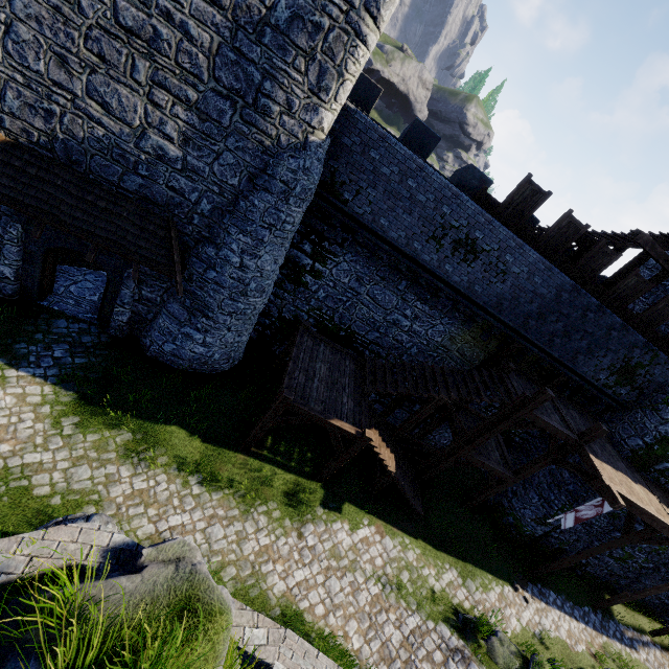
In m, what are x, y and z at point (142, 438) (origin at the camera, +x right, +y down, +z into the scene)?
(-5.84, 3.17, 10.19)

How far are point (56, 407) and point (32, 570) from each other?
24.0 feet

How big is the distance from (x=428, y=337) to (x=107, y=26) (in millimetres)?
13682

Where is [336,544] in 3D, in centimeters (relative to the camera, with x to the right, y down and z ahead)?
(5, 691, 1102)

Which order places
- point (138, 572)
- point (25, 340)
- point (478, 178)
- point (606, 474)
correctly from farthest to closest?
point (478, 178)
point (606, 474)
point (25, 340)
point (138, 572)

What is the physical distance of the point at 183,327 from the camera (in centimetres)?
1185

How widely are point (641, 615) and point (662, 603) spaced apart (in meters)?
1.47

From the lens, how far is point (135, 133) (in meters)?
8.64

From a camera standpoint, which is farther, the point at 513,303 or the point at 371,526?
the point at 513,303

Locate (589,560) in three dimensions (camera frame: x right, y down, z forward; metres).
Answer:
(12.78, 11.36, 16.80)

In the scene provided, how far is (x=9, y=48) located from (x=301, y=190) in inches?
277

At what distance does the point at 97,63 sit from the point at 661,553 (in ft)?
94.8

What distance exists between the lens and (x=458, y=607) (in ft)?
38.8

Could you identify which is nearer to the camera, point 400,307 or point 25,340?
point 25,340

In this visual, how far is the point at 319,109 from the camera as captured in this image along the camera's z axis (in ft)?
28.2

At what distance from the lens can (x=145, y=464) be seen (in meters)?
9.84

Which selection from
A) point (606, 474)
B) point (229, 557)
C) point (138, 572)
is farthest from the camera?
point (606, 474)

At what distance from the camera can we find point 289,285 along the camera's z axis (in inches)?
548

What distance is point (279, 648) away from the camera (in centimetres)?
474

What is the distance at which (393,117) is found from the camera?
7919 centimetres

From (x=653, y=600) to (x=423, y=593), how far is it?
16.1 metres

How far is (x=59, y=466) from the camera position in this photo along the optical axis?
28.6 ft
